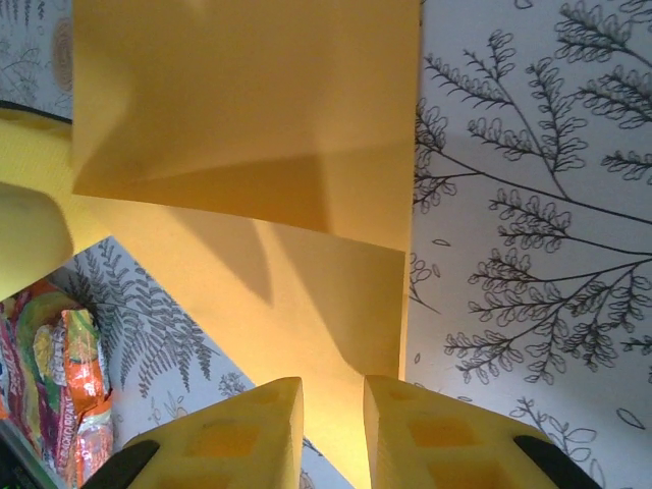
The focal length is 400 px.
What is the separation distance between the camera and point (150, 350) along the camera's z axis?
208 mm

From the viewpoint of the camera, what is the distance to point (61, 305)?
22.3 centimetres

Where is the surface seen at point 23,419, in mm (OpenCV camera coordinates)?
(-198, 114, 256)

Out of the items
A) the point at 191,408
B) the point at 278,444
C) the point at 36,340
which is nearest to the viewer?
the point at 278,444

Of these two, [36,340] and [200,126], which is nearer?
[200,126]

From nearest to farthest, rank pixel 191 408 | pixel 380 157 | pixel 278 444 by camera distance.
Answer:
1. pixel 278 444
2. pixel 380 157
3. pixel 191 408

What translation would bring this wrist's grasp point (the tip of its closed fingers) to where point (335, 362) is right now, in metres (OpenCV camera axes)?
(0.001, 0.004, 0.040)

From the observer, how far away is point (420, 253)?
0.114m

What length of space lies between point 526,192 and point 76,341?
22.0cm

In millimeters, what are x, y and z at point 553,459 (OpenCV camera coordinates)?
(33, 31, 57)

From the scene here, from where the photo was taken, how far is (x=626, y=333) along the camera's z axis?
8.8 centimetres

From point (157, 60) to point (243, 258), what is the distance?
0.090m

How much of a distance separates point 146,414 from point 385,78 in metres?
0.212

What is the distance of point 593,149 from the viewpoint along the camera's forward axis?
0.088 m

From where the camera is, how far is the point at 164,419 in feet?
0.682

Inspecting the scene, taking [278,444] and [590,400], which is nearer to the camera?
[278,444]

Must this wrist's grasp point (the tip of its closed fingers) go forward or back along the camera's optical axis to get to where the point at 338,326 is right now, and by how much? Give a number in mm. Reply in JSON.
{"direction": "forward", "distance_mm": 37}

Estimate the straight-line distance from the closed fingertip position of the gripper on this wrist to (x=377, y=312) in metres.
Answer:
0.036

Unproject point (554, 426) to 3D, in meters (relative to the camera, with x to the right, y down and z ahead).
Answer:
(0.057, 0.046, 0.099)

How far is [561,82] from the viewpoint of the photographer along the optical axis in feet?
0.293

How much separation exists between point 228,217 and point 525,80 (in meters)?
0.105

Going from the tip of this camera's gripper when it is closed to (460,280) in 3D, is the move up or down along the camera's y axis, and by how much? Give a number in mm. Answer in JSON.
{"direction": "up", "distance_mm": 26}

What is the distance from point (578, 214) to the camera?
91 millimetres

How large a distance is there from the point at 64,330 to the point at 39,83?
0.160 metres

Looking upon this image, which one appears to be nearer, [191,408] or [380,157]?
[380,157]

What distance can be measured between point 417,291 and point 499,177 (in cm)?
3.9

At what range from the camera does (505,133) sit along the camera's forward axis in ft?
0.320
